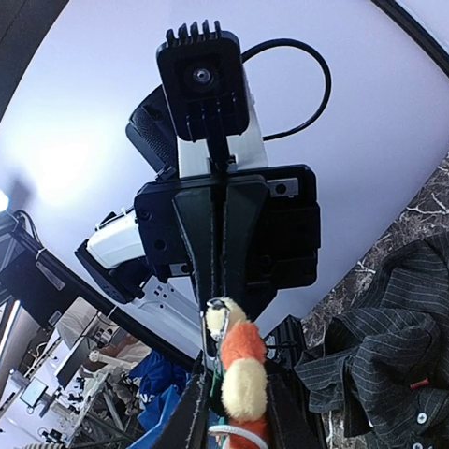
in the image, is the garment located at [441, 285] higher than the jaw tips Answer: yes
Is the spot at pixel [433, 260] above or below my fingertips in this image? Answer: above
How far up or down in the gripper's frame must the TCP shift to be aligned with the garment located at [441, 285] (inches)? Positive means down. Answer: 5.6
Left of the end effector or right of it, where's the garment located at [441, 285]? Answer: right
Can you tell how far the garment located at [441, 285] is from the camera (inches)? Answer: 14.3
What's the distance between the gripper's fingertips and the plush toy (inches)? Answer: 0.7
